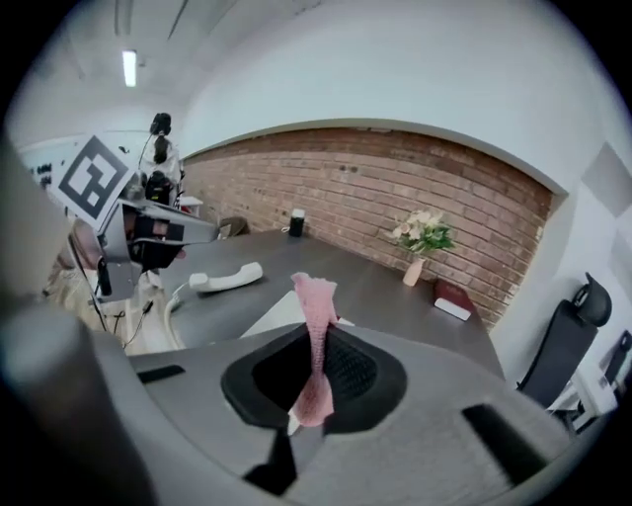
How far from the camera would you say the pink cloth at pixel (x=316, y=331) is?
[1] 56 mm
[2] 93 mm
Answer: 2
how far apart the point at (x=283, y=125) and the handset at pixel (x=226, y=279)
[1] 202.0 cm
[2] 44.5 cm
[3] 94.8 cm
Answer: 3
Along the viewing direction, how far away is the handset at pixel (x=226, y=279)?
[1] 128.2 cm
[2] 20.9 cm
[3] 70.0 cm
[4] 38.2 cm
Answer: 4
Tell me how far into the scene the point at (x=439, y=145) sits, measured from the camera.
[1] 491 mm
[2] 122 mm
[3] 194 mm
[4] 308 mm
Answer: 1
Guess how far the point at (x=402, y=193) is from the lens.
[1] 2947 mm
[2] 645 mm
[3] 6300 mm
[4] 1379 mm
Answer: 2
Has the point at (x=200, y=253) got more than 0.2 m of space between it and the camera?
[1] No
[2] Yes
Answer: 2
